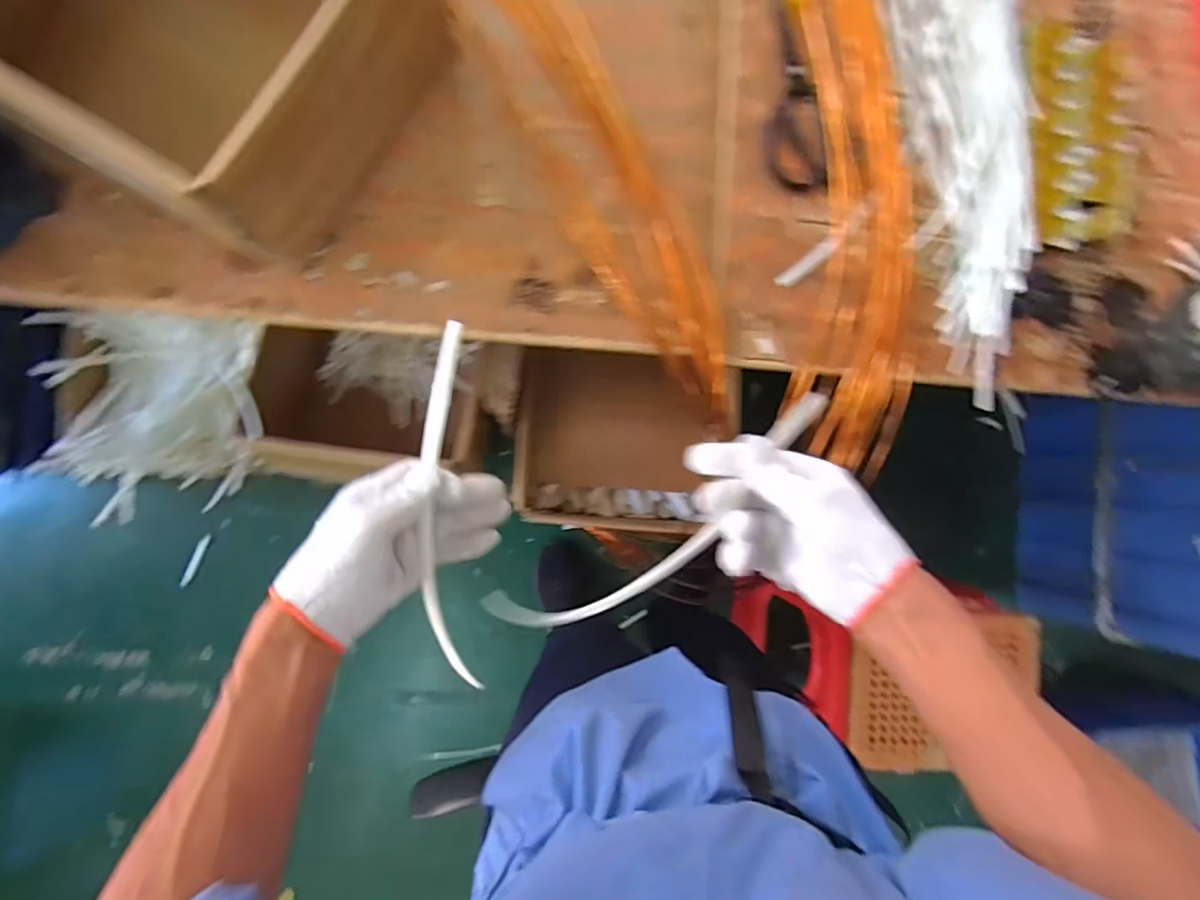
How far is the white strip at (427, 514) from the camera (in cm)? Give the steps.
Edge pixels: (448, 322), (469, 685)
Actual size ≈ 30.2 cm
Size in the image = √((469 - 448)² + (685 - 322)²) = 364 px
Focal length ≈ 570 px
Distance from the camera = focal length × actual size / size in the image = 570 × 30.2 / 364 = 47.3 cm
